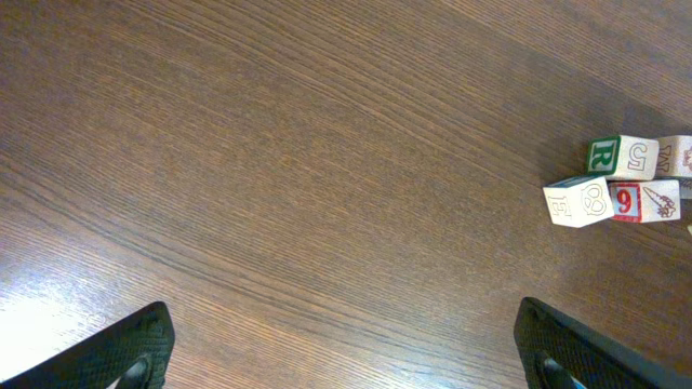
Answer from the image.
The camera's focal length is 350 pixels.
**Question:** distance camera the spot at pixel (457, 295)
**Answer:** approx. 280 millimeters

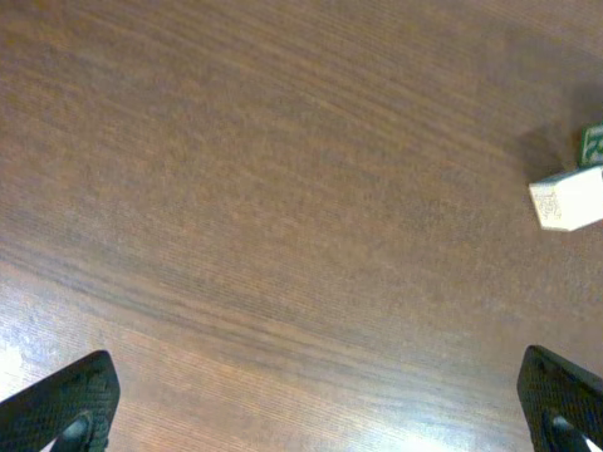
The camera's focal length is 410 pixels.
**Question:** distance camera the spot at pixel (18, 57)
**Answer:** approx. 263 millimeters

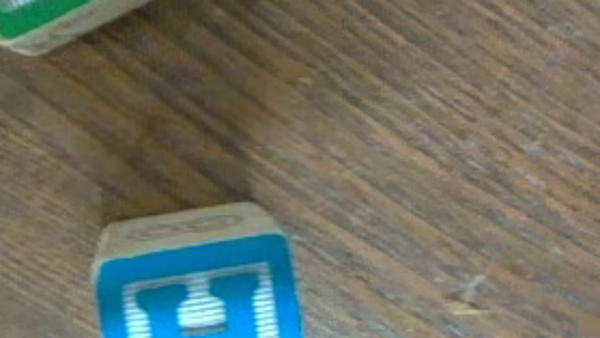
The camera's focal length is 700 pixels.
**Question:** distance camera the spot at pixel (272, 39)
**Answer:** approx. 138 millimeters

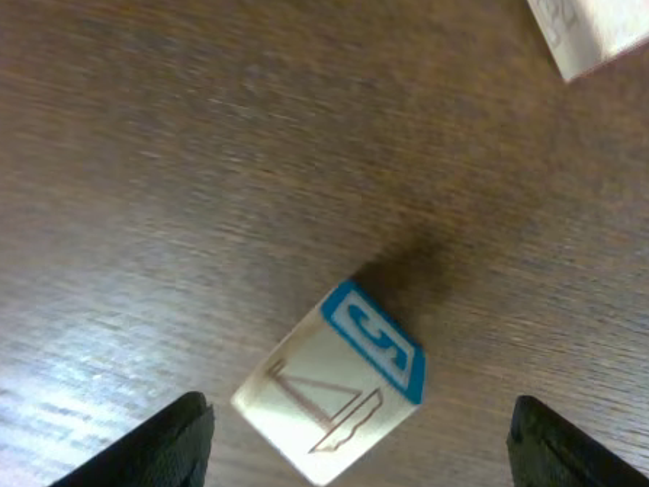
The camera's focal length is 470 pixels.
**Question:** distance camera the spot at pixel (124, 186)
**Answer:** approx. 147 millimeters

